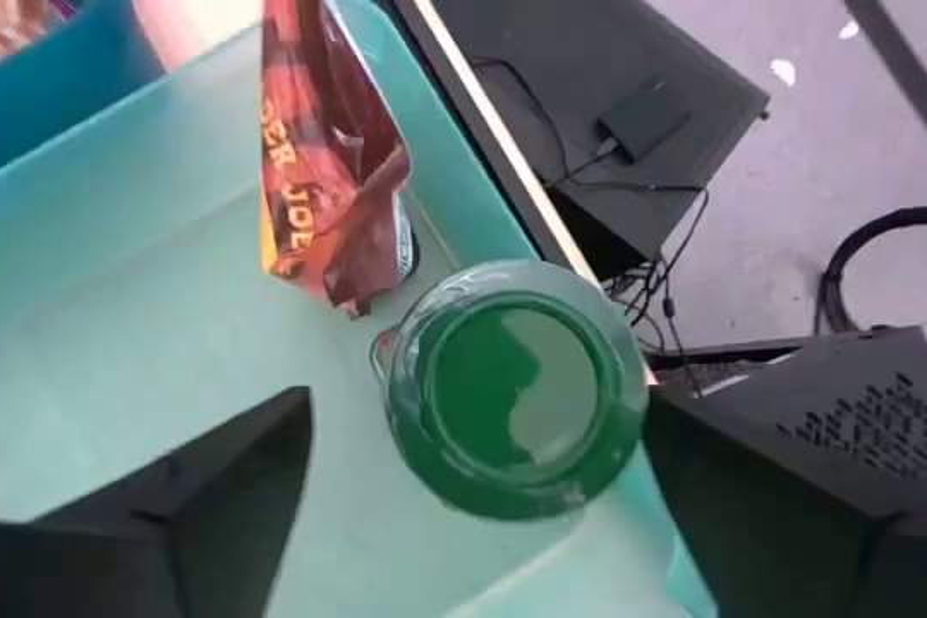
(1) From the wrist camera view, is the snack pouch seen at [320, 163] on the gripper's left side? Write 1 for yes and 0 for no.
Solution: 1
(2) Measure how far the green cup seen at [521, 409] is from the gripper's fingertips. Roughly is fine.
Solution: Around 2 centimeters.
